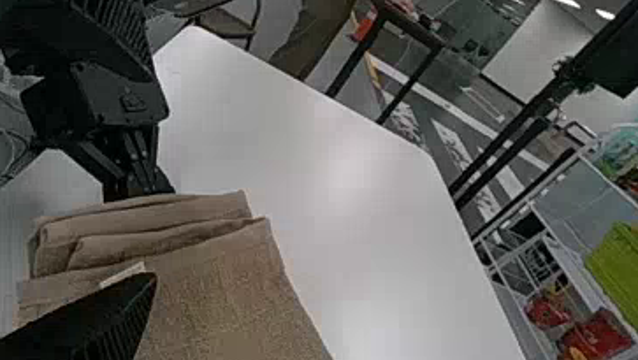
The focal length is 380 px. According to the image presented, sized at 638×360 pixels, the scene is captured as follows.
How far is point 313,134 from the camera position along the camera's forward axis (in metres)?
0.65

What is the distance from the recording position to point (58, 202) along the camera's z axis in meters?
0.32

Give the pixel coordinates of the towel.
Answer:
(227, 309)

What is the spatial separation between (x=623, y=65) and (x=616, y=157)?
17.57 inches

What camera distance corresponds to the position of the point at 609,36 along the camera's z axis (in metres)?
1.68

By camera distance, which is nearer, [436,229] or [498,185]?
[436,229]

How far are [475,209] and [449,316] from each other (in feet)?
9.67

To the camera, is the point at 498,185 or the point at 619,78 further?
the point at 498,185

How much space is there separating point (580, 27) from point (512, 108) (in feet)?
4.86

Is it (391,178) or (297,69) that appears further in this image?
(297,69)

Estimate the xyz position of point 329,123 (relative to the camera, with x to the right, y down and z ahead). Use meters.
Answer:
(0.019, -0.106, 0.721)

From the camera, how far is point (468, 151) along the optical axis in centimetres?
461.6

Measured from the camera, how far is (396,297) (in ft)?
1.50

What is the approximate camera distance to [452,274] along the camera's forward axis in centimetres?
55.8

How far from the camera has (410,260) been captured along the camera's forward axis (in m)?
0.53

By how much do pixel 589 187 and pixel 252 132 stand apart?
1.79 metres

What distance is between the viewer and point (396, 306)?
447mm

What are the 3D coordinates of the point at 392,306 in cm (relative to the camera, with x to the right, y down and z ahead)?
(8.4, 14.6, 44.4)
